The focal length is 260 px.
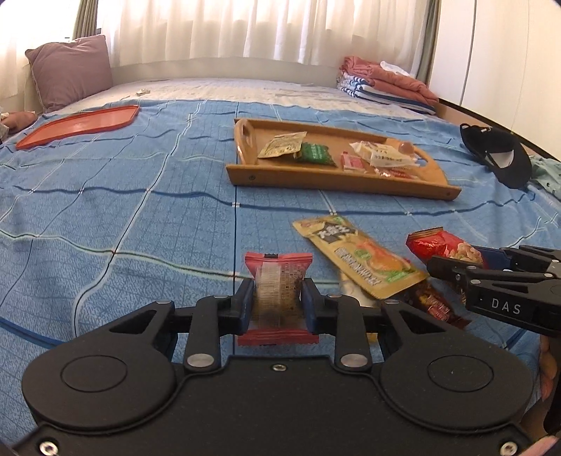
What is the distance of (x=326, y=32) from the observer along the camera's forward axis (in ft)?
4.42

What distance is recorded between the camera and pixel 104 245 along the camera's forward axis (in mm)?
196

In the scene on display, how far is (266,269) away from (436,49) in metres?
1.92

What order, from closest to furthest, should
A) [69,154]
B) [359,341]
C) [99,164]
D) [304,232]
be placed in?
[359,341] → [304,232] → [99,164] → [69,154]

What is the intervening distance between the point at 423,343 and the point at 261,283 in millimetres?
95

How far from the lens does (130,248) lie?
0.20m

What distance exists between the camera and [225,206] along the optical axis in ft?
0.90

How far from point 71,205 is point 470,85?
1.69 metres

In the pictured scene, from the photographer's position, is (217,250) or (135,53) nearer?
(217,250)

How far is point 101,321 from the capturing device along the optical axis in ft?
0.42

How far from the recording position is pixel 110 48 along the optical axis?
44.84 inches

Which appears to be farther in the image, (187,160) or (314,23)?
(314,23)

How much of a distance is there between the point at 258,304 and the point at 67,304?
0.14 m

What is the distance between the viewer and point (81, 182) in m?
0.28

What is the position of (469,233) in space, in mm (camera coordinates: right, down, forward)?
(263, 16, 295)

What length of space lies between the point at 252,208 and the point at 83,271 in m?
0.18

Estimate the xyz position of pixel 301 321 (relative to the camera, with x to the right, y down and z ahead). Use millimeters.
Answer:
(11, 54, 135)

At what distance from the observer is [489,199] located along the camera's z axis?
38.5cm

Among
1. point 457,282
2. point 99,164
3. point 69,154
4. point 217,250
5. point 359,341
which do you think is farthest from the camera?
point 69,154

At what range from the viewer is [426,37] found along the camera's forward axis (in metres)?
1.33

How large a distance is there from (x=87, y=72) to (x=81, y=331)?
152.3cm

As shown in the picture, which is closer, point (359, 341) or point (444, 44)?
point (359, 341)

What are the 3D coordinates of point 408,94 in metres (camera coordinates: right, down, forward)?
(0.738, -0.728, 1.251)
